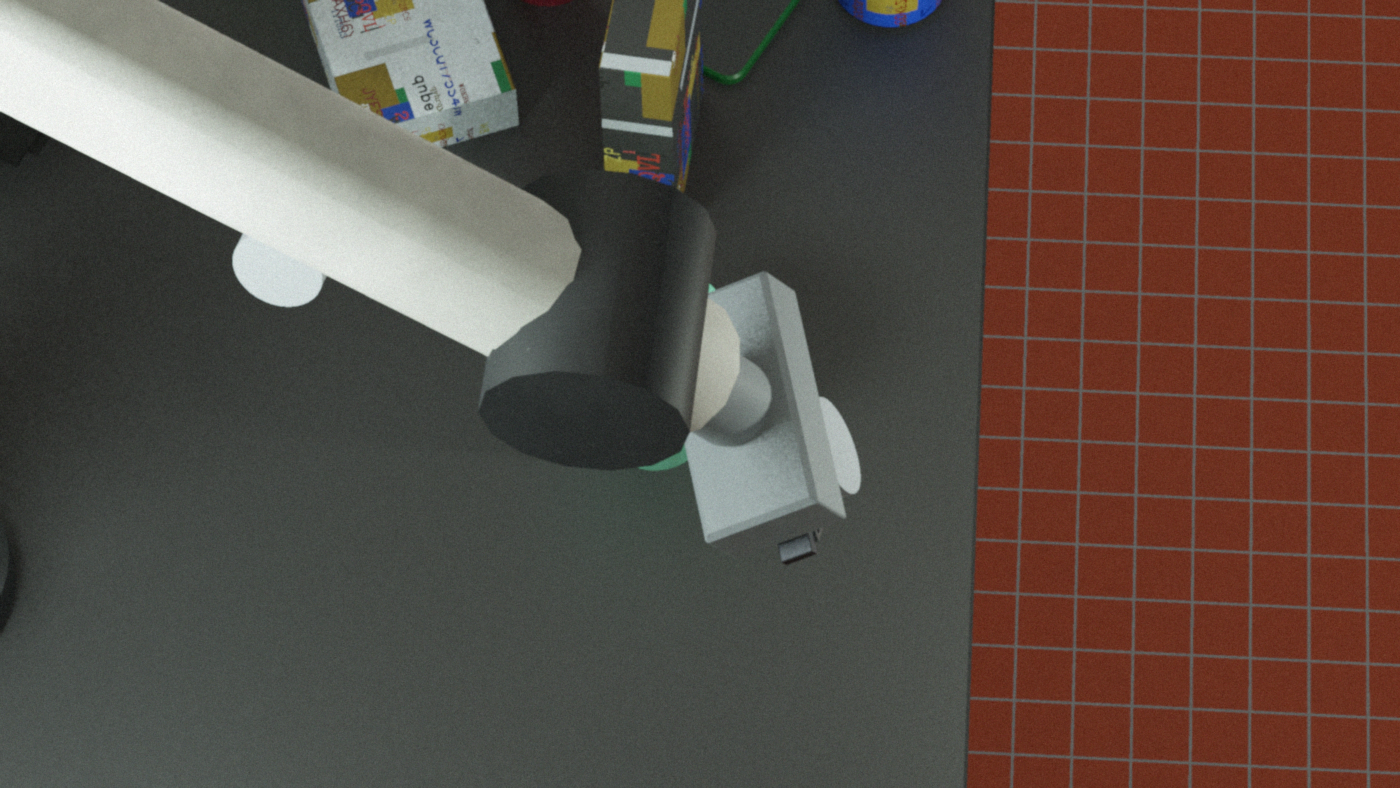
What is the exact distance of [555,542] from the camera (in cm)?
252.8

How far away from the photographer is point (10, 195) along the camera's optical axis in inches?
103.57

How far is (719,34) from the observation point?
266.3 cm

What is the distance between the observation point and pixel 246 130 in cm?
196.7

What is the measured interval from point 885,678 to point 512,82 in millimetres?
399

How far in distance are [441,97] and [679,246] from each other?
1.938ft

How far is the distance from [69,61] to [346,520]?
0.63m

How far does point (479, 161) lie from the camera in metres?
2.64

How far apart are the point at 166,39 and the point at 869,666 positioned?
26.84 inches

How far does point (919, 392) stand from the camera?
2.57 metres

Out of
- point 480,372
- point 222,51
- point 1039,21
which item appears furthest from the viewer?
point 1039,21

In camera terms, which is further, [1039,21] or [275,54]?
[1039,21]

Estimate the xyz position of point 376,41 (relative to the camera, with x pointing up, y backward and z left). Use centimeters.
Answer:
(19.5, -262.7, 17.9)

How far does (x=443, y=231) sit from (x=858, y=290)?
0.63 meters

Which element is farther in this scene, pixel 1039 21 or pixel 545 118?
pixel 1039 21

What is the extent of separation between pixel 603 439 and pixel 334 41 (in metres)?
0.64

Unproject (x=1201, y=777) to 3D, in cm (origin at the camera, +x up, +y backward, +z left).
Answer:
(-27.6, -342.1, -36.2)

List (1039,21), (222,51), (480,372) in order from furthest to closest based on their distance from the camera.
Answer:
(1039,21), (480,372), (222,51)

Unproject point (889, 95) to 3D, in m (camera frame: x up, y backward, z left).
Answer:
(0.167, -2.653, -0.106)

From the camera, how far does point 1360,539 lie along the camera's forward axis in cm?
350.7

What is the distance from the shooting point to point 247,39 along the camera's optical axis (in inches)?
105.34

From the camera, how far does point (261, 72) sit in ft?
6.49
